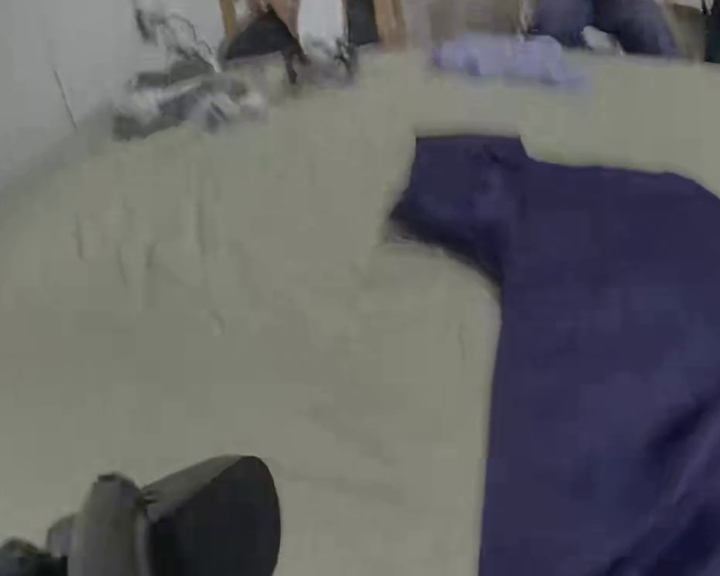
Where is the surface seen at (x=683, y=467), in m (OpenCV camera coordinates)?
(0.200, 0.125, 0.216)

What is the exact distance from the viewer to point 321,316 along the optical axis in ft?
1.283

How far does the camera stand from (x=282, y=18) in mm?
1172

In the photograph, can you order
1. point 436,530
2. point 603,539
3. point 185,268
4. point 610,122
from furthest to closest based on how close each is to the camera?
1. point 610,122
2. point 185,268
3. point 436,530
4. point 603,539

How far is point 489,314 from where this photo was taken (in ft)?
1.165

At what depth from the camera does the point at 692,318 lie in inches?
11.46

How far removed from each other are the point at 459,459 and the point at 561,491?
70 mm

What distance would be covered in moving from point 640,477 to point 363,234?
1.130ft

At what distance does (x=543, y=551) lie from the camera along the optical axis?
0.214 m

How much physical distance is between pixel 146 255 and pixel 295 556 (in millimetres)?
393

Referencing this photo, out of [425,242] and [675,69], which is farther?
[675,69]

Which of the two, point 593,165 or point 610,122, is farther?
point 610,122

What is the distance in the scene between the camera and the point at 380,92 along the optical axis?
0.773 m

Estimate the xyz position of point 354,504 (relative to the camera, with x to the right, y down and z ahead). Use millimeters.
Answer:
(-11, 139, 268)

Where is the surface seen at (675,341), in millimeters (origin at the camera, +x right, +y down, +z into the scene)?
(245, 48, 282)

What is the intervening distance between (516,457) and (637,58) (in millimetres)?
1042

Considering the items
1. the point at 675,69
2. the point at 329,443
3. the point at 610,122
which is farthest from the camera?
the point at 675,69

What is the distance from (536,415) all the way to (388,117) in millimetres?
546

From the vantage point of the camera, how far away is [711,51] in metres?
1.066

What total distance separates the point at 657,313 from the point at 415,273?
8.69 inches

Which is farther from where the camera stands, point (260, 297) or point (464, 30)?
point (464, 30)

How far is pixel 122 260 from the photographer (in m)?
0.517

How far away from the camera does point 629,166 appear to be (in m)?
0.479
